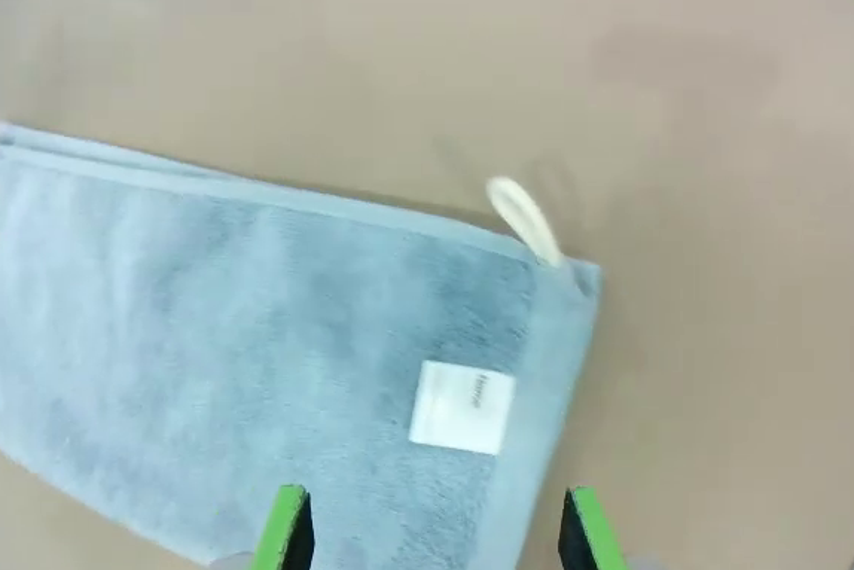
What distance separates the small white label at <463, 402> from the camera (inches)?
8.0 inches

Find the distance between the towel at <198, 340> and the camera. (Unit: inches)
8.4 inches

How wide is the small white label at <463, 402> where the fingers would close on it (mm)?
35 millimeters

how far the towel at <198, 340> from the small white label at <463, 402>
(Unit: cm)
11.6 centimeters

